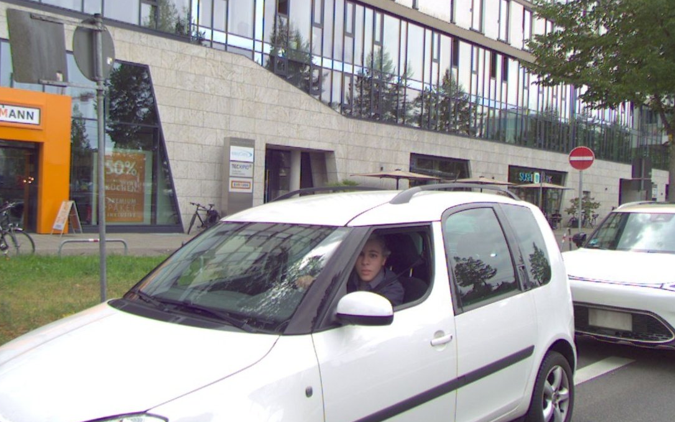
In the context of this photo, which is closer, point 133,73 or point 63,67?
point 63,67

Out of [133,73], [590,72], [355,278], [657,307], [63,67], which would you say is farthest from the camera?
[133,73]

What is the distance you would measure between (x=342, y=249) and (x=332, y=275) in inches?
45.1

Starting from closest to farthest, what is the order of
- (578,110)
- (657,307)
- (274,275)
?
(274,275) < (657,307) < (578,110)

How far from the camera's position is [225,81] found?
22.4m

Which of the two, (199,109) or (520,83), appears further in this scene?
(520,83)

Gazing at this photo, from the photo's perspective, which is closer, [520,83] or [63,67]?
[63,67]

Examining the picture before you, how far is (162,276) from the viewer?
11.9 ft

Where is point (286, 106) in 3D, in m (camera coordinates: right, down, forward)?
(-2.08, -4.05, 24.71)

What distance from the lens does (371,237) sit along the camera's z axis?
11.6ft

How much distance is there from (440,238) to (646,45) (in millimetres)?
14277

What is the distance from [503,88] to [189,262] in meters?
36.1

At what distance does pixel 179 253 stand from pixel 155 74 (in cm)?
1807

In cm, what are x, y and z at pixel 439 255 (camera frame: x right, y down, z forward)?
(54, 23, 345)

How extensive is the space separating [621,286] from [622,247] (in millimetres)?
1089

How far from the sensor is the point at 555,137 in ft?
141

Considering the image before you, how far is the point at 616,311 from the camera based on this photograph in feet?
21.4

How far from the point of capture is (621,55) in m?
16.7

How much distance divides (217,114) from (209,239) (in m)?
19.2

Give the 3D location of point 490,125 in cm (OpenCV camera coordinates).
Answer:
(865, -474, 3679)

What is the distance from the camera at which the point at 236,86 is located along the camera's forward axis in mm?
22774

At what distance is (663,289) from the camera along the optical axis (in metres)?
6.30

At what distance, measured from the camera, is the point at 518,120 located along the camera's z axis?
3943 cm
